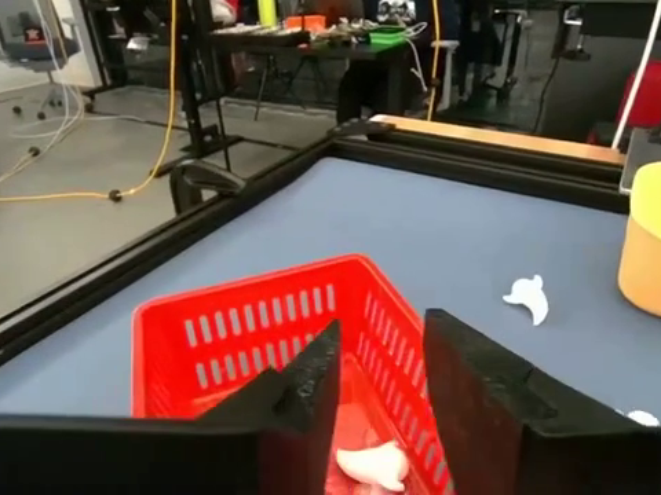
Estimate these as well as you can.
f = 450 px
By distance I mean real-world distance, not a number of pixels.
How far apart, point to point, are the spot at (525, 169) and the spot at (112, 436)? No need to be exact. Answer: 440 mm
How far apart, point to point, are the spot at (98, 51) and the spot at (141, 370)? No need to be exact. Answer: 4935 mm
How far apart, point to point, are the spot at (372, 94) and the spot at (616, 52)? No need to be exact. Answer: 1521 mm
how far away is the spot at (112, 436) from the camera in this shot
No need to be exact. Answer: 35 mm
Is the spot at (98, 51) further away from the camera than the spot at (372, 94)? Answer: Yes
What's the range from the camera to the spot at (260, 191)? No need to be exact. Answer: 405 mm
